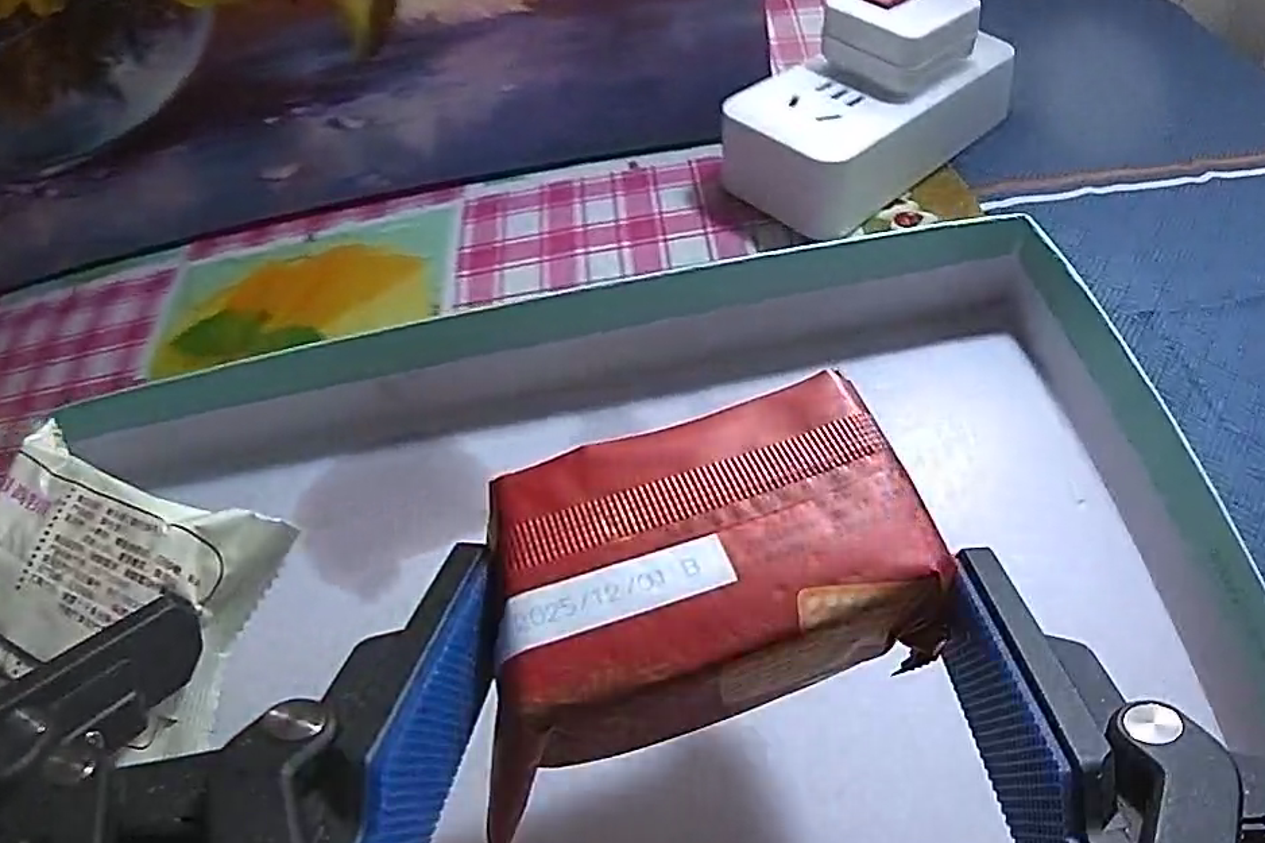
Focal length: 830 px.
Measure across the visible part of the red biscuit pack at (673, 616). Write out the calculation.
Actual size ≈ 4.3 cm
Endpoints: (590, 445), (723, 718)
Apparent size = √((723 − 590)² + (718 − 445)²) = 304 px
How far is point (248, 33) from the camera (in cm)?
25.2
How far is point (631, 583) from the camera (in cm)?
10.4
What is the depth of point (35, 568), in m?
0.122
